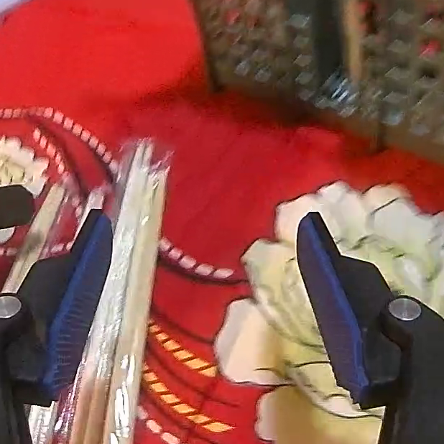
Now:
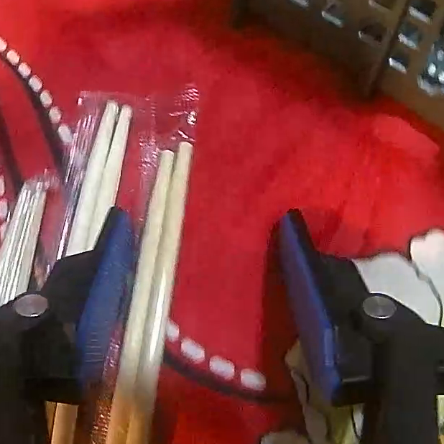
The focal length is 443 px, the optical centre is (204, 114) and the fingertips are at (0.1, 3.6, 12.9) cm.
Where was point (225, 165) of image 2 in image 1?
[205, 170]
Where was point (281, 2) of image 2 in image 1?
[235, 75]
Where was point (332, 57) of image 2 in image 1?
[274, 100]
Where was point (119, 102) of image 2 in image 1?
[143, 147]
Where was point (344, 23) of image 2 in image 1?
[268, 78]
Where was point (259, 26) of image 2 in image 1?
[228, 90]
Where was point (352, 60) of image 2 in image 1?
[282, 100]
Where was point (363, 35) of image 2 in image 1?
[279, 82]
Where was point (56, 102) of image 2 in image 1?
[108, 150]
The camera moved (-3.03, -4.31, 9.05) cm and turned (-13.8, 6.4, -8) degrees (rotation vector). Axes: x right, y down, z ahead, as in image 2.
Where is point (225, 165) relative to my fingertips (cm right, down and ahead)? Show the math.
Match in image 1: (205, 170)
Lens distortion: small
Without the rotation = (205, 170) rotated by (13.8, -6.4, 8) degrees = (155, 59)
Shift in y = 59 - 165 = -106 px
Pixels from centre = 59 - 114 = -55 px
Depth = (focal length × move down - pixels from centre × move ahead) / shift = (443 × (-4.31) - (-55) × 9.05) / (-106) = (-1909.33 - (-497.75)) / (-106) = -1411.58 / (-106) = 13.3 cm
Right of the camera = (x - centre x) × depth / focal length = (225 - 204) × 13.3 / 443 = 0.6 cm
Down from the camera = (y - centre y) × depth / focal length = (165 - 114) × 13.3 / 443 = 1.5 cm
Offset = (right, down, depth) - fingertips = (0.6, 1.5, 13.3) - (0.1, 3.6, 12.9) = (0.5, -2.1, 0.4) cm
Between the fingers? no
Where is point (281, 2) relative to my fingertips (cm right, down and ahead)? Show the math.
Match in image 1: (235, 75)
Lens distortion: small
Without the rotation = (235, 75) rotated by (13.8, -6.4, 8) degrees = (199, -35)
Shift in x = 199 - 281 = -82 px
Pixels from centre = 199 - 204 = -5 px
Depth = (focal length × move right - pixels from centre × move ahead) / shift = (443 × (-3.03) - (-5) × 9.05) / (-82) = (-1342.29 - (-45.25)) / (-82) = -1297.04 / (-82) = 15.8 cm
Right of the camera = (x - centre x) × depth / focal length = (281 - 204) × 15.8 / 443 = 2.7 cm
Down from the camera = (y - centre y) × depth / focal length = (2 - 114) × 15.8 / 443 = -4.0 cm
Offset = (right, down, depth) - fingertips = (2.7, -4.0, 15.8) - (0.1, 3.6, 12.9) = (2.6, -7.6, 2.9) cm
Between the fingers? no
